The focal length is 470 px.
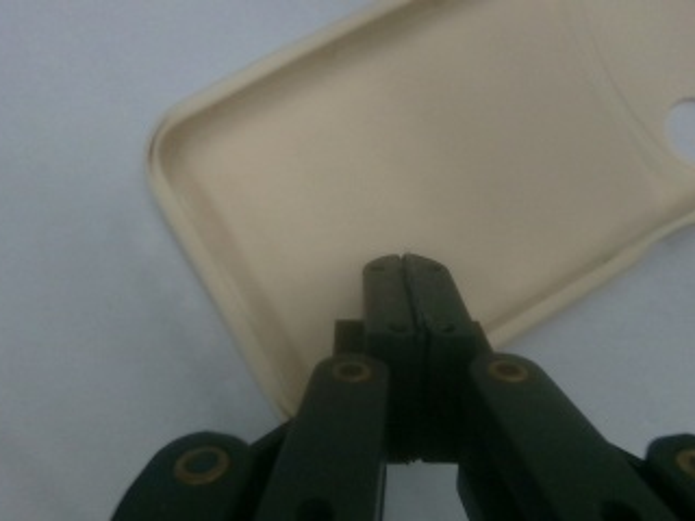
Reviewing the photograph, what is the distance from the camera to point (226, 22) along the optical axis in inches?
4.68

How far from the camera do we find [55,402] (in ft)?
0.360

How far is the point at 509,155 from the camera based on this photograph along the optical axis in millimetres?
120

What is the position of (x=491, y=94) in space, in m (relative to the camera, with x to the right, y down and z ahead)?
(0.037, -0.043, 0.121)

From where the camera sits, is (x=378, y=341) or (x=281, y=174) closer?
(x=378, y=341)

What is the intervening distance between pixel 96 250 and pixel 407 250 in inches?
2.88

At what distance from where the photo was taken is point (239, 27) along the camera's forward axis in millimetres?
119

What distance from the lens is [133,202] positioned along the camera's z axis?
114 millimetres

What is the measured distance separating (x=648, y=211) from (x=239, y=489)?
0.396ft

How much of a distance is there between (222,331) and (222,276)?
0.043ft

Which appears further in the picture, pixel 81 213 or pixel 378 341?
pixel 81 213

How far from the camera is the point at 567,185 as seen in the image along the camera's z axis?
0.120m

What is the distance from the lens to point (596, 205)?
0.395 feet

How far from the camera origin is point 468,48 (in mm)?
122

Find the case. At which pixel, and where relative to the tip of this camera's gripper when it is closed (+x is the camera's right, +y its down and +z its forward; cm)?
(463, 140), offset (1.8, -3.7, 0.7)

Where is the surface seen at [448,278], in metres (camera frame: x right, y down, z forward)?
(0.019, 0.003, 0.089)

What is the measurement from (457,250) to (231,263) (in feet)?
0.181

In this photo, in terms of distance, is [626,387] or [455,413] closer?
[455,413]
